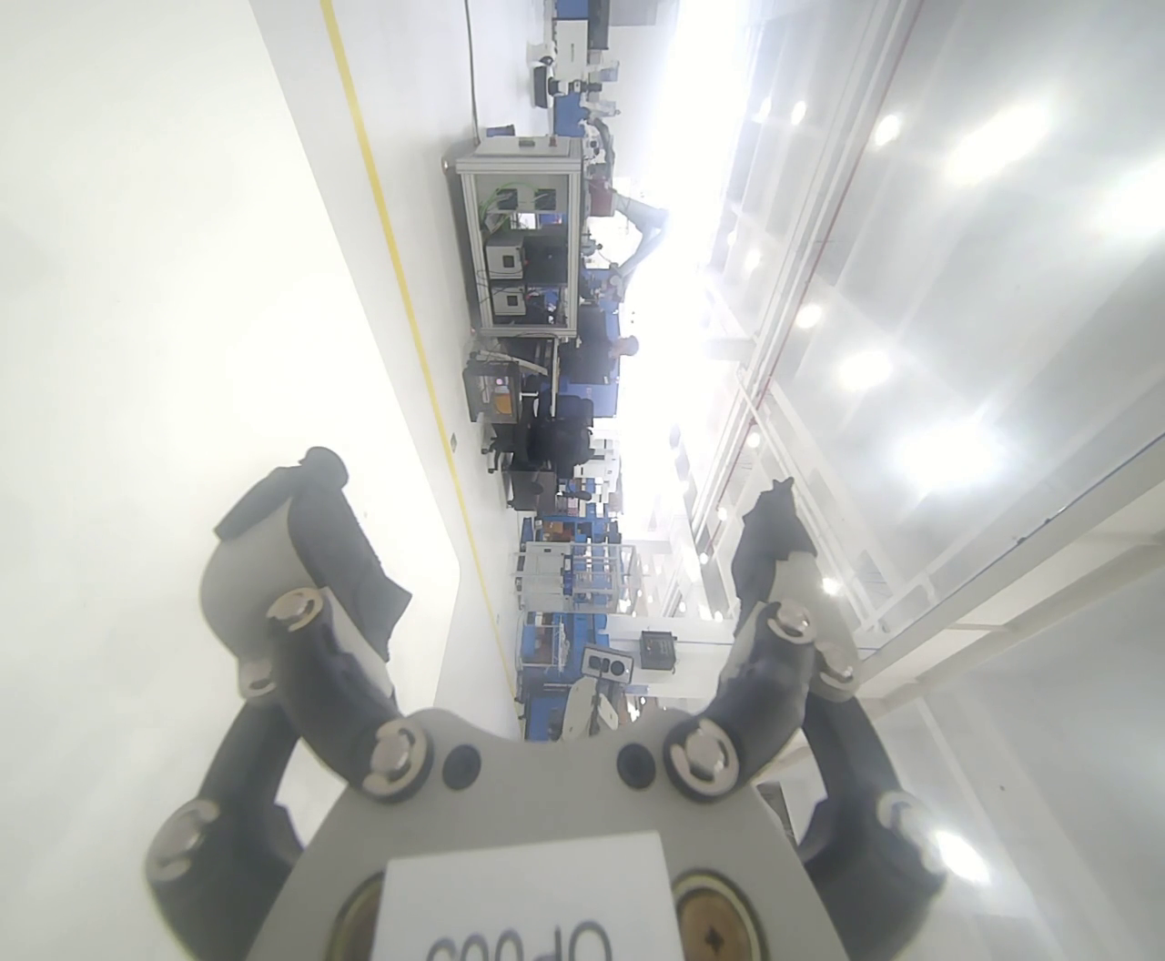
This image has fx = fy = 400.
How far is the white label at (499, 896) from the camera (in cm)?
5.3
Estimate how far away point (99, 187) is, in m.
0.223
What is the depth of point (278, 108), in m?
0.360
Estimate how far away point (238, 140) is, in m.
0.313
